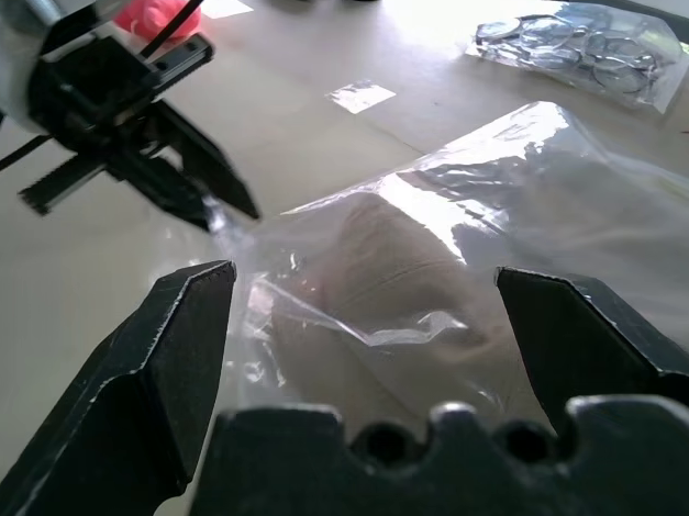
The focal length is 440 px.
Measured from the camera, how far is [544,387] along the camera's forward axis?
84mm

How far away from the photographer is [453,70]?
461mm

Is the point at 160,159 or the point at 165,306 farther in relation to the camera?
the point at 160,159

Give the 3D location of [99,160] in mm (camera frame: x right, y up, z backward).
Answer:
(-112, 45, -195)

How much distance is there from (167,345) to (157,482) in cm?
2.1

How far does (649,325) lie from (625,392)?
1.1cm

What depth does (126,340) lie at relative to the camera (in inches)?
2.41

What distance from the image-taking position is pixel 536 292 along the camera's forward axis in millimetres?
86

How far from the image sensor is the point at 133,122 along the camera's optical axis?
0.200 meters

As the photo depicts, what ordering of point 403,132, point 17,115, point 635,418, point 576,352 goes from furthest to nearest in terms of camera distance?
point 403,132
point 17,115
point 576,352
point 635,418

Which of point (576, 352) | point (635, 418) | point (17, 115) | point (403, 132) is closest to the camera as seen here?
point (635, 418)

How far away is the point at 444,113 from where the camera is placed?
40.0 centimetres

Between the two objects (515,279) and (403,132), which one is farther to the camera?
(403,132)

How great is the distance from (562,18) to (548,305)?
1.604ft

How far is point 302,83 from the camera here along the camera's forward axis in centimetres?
42.9

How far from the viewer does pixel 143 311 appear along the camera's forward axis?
2.66 inches

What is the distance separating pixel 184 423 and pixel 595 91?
0.466 m

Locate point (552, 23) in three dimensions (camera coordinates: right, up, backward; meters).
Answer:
(0.216, 0.244, -0.448)

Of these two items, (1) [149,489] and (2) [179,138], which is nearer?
(1) [149,489]

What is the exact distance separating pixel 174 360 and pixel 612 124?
0.441 m

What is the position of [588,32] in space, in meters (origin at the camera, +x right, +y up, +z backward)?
(0.245, 0.227, -0.434)

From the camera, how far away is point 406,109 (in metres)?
0.404

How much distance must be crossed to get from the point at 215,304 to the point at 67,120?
0.478 ft
